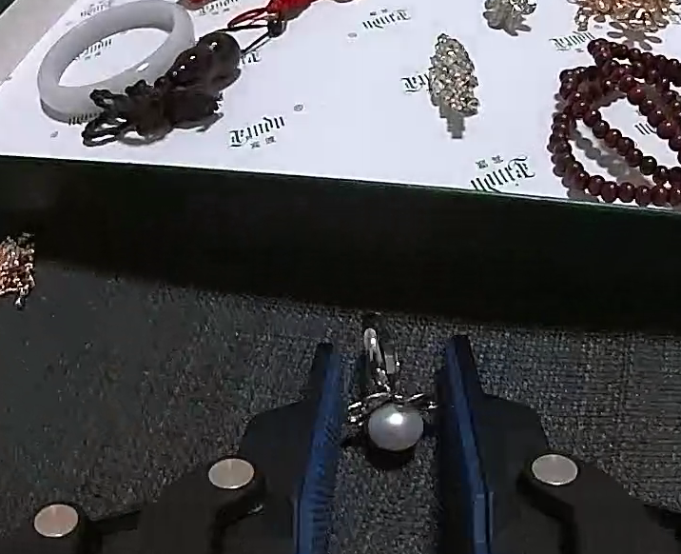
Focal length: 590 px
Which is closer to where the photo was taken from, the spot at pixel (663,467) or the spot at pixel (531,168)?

The spot at pixel (663,467) is nearer the lens.

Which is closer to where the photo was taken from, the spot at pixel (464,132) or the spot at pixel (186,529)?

The spot at pixel (186,529) is nearer the lens.

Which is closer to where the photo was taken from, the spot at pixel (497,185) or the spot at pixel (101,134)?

The spot at pixel (497,185) is nearer the lens.

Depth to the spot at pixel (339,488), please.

119 millimeters.

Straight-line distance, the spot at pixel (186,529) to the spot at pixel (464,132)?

They're about 138 millimeters apart.

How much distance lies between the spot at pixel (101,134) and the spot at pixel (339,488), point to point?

Straight line: 142 millimeters.

